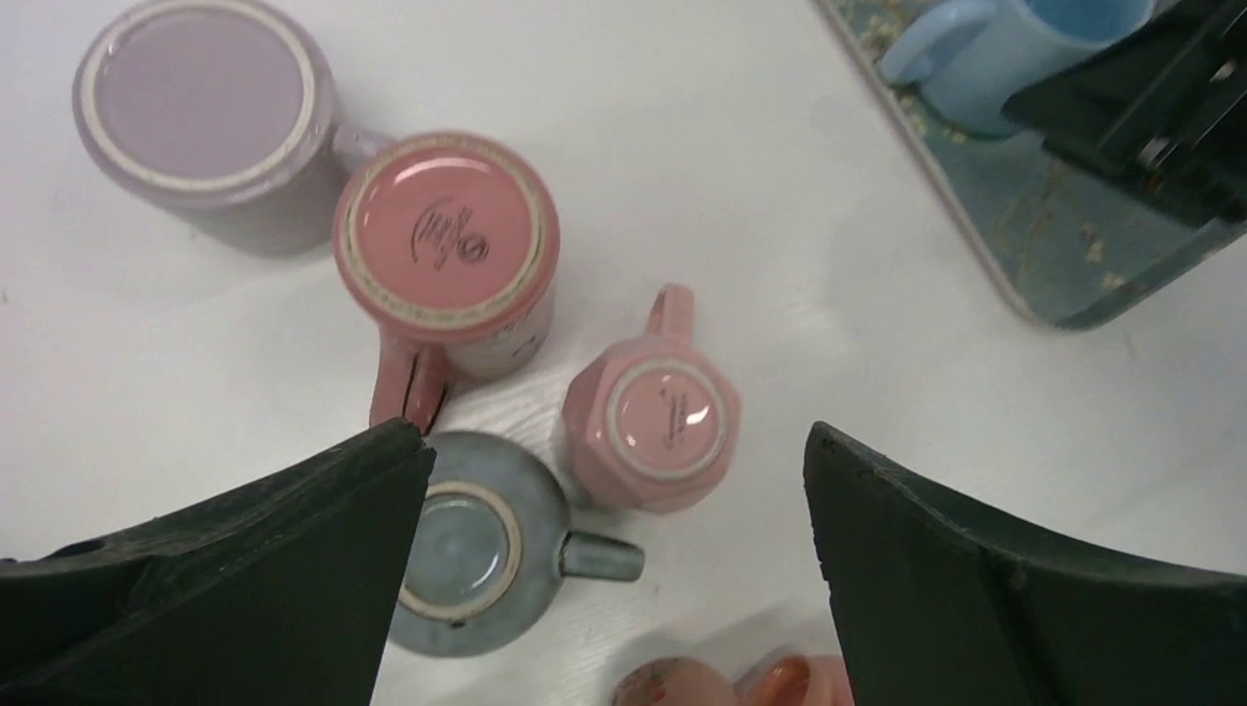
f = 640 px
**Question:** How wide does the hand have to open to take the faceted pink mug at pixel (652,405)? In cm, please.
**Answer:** 7.3 cm.

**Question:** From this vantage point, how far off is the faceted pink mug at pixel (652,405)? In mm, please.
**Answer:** 248 mm.

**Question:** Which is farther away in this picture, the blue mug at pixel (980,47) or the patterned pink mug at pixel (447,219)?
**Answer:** The blue mug.

